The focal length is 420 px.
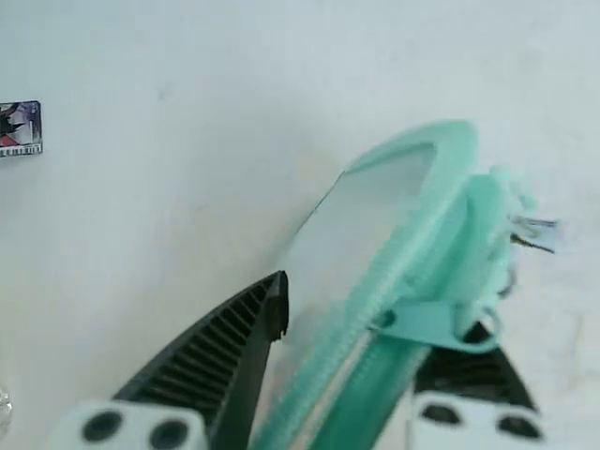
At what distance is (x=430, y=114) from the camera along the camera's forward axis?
0.286 meters

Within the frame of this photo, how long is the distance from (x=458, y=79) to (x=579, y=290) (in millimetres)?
152

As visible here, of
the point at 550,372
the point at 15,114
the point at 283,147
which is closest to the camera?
the point at 550,372

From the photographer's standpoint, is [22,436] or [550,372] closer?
[550,372]

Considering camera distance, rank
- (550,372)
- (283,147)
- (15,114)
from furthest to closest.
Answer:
(15,114) → (283,147) → (550,372)

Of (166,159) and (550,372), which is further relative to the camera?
(166,159)

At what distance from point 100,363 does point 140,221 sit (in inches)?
4.63

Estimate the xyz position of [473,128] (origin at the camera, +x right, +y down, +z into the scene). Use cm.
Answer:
(10.8, -6.3, 27.7)

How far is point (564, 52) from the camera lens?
0.266 m

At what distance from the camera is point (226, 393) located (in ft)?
0.296

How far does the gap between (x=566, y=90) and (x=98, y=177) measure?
0.356 m

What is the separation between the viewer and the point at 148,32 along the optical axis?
363 millimetres

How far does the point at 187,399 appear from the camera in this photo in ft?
0.287

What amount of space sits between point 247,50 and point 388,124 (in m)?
0.130

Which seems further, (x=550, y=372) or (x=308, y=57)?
(x=308, y=57)

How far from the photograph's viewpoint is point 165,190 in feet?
1.120

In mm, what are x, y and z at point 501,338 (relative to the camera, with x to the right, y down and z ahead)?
(117, 69, 258)

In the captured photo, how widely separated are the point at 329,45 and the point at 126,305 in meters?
0.256

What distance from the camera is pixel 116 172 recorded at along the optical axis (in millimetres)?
357

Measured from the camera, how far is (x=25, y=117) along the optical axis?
390mm

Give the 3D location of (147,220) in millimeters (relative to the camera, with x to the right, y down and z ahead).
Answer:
(-131, -4, 343)

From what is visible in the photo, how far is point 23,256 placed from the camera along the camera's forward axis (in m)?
0.376

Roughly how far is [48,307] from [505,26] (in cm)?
41.3
